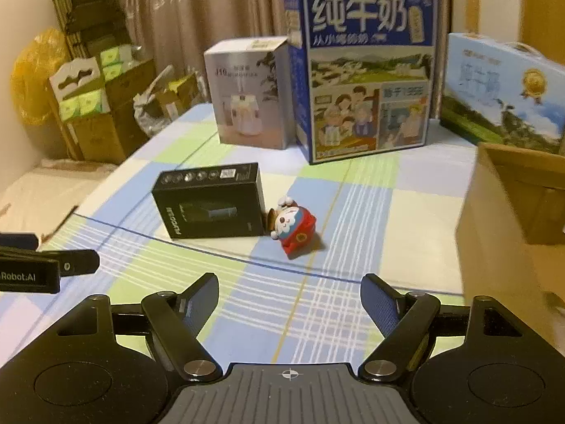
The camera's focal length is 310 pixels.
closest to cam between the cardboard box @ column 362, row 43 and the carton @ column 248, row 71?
cardboard box
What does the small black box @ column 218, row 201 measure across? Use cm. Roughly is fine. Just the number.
9
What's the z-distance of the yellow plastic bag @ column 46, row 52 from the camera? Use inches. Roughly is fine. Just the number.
40
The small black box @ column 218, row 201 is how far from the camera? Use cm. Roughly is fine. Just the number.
34
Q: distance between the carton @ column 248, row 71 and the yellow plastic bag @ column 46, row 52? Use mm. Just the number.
1355
